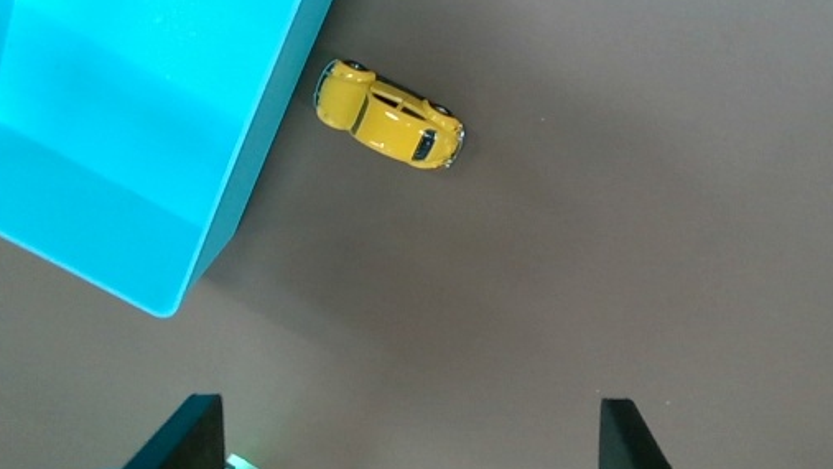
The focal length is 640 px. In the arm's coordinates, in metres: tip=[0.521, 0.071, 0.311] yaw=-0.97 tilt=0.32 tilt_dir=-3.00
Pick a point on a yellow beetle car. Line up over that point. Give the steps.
Yellow beetle car: pixel (389, 117)
Where the gripper would land: (504, 91)
Error right in the image ≈ -0.077 m
Error up in the image ≈ -0.010 m
Image right, in the arm's axes = (cos(yaw), sin(yaw)) = (cos(-0.97), sin(-0.97)) = (0.565, -0.825)
Image up, in the arm's axes = (-sin(yaw), cos(yaw)) = (0.825, 0.565)
Move = error right * image right + error up * image up = -0.077 * (0.565, -0.825) + (-0.010) * (0.825, 0.565) = (-0.052, 0.058) m
New position = tip + move = (0.521, 0.071) + (-0.052, 0.058) = (0.469, 0.129) m
Distance to move = sqrt((-0.052)^2 + 0.058^2) = 0.078 m
Lined up already (within 0.02 m)? 0.078 >= 0.02, so no
